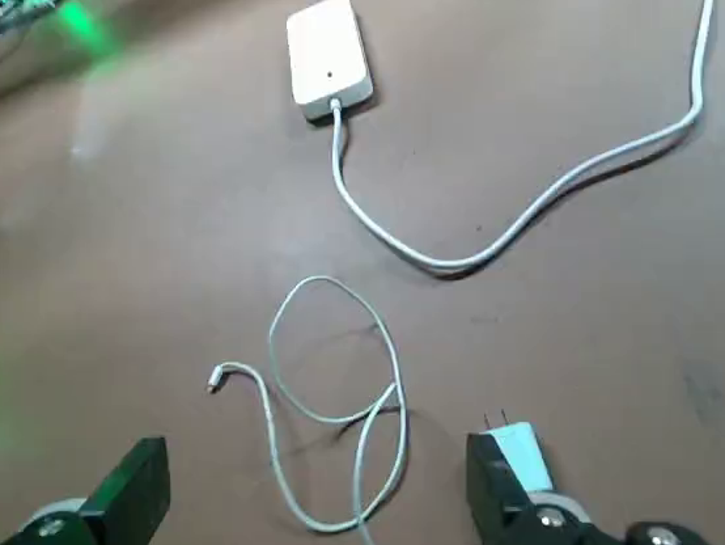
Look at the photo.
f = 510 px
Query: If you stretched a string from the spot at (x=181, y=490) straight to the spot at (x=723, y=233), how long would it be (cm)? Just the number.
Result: 47
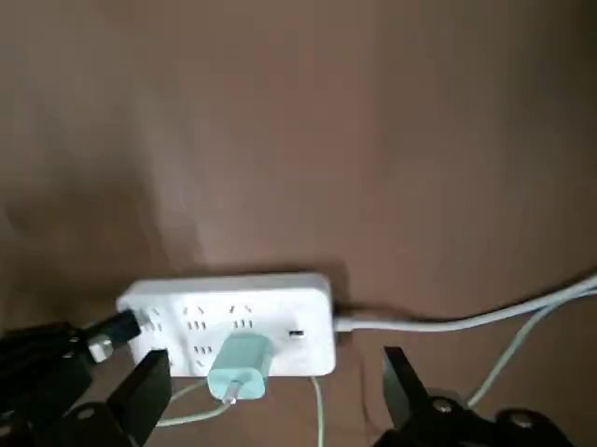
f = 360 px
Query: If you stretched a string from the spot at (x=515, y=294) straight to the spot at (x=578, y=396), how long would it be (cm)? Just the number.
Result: 13
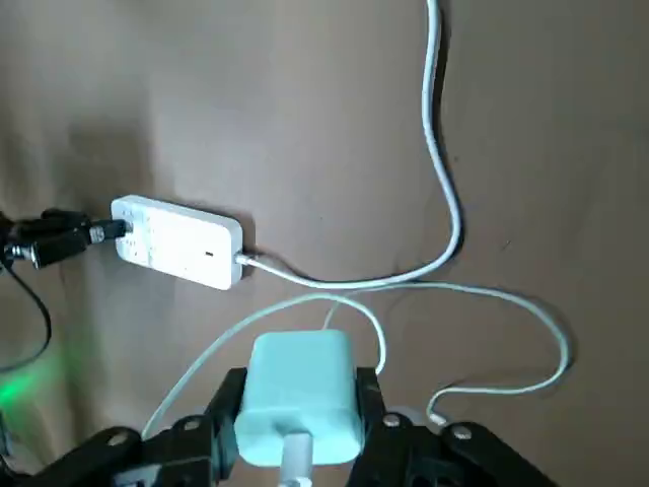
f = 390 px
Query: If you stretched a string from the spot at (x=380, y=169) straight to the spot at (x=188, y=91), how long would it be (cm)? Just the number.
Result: 24
